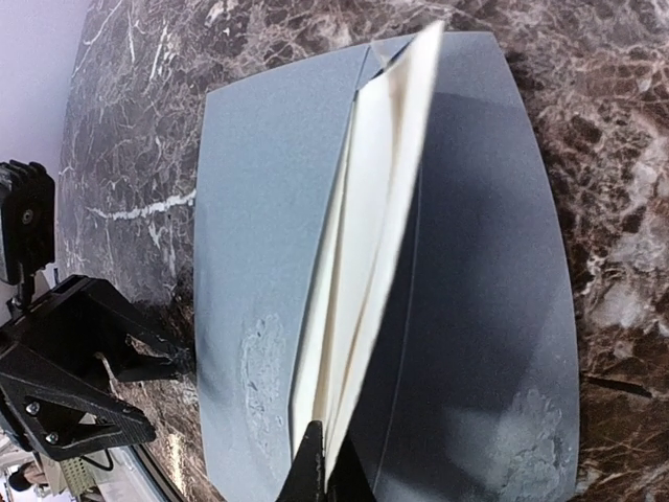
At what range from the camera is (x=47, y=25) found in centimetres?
39.7

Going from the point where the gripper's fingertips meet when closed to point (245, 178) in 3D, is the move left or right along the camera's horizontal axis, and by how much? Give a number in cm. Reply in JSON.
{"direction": "left", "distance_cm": 3.1}

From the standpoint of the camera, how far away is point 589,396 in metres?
0.063

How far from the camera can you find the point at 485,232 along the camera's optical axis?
7.7 centimetres

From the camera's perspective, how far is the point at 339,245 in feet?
0.338

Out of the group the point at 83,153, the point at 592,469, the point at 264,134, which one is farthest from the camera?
the point at 83,153

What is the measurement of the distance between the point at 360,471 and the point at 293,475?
0.014 m

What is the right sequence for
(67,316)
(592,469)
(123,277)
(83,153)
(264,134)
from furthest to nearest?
(83,153), (123,277), (67,316), (264,134), (592,469)

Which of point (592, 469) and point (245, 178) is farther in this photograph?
point (245, 178)

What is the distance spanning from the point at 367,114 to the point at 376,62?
1.8 cm

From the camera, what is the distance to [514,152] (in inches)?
2.85

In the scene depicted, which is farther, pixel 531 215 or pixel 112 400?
pixel 112 400

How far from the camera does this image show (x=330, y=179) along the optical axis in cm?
10.7

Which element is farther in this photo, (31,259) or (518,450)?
(31,259)

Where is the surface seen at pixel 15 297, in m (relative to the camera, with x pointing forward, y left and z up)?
(0.145, 0.170, -0.025)

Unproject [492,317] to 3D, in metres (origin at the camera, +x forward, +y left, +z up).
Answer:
(0.077, -0.040, -0.015)

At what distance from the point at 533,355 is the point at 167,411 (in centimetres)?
22.7

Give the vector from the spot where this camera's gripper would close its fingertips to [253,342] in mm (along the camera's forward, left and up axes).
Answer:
(43, 28, 16)

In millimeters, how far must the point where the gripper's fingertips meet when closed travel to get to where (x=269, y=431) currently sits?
52

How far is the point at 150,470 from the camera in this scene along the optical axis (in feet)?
0.886

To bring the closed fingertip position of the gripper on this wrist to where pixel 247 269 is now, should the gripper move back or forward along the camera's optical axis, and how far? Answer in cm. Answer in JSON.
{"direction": "forward", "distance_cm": 4.2}

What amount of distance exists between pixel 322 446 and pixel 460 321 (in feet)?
0.147

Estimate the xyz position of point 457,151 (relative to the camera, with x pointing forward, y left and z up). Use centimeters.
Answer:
(8.0, -3.2, 2.4)

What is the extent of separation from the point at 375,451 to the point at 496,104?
0.103 m

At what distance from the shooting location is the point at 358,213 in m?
0.096

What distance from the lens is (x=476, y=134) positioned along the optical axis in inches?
3.03

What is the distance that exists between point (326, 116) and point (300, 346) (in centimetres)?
7.6
